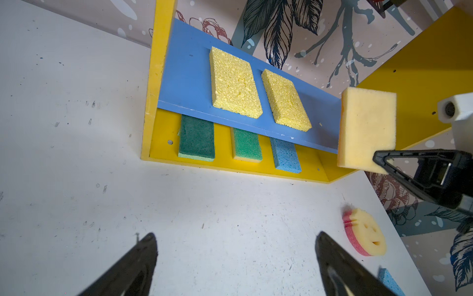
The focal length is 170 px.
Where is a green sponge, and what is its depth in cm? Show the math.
Position in the image: (196, 133)
Opposite edges: (179, 135), (214, 140)
Span in the image = √((214 - 179)² + (140 - 135)²) = 35 px
Actual span ≈ 6.8 cm
Distance = focal length × actual span / span in the image = 170 × 6.8 / 35 = 33.0 cm
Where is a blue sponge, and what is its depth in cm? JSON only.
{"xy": [284, 154], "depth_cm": 43.8}
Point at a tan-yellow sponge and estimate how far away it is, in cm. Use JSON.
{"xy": [235, 97], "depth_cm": 23.9}
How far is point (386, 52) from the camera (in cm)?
60.7
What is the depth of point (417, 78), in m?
0.36
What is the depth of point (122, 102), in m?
0.33
